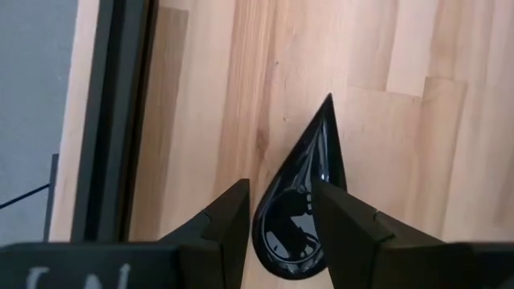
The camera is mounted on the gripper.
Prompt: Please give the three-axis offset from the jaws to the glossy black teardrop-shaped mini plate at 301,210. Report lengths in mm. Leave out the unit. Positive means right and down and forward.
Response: 11, 18, 14

